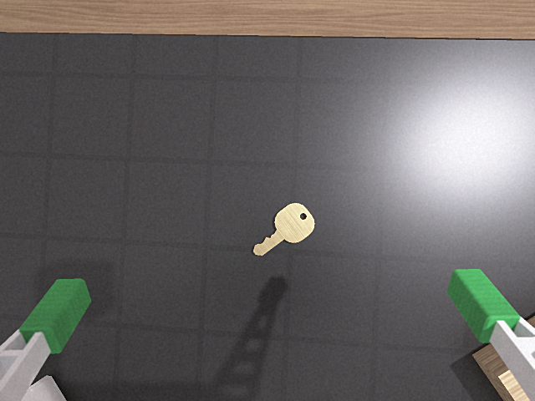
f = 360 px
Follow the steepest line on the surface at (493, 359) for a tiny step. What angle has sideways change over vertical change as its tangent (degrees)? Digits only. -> 0
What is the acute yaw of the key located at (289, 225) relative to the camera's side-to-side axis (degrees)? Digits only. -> 37
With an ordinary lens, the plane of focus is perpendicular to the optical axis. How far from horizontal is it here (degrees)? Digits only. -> 4
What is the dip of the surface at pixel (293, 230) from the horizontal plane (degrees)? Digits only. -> 0
